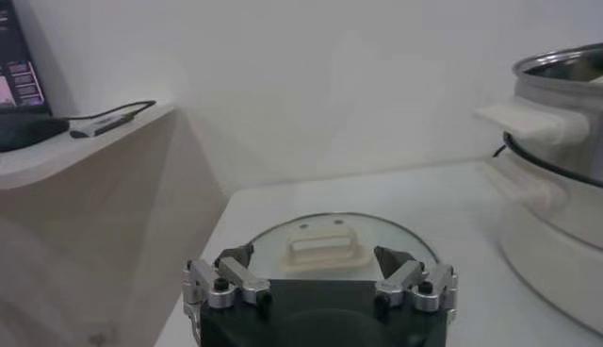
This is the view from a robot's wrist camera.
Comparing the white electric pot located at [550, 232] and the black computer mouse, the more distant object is the black computer mouse.
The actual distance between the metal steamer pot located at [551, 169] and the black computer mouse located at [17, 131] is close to 58.9 cm.
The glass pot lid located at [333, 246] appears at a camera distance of 36.5 cm.
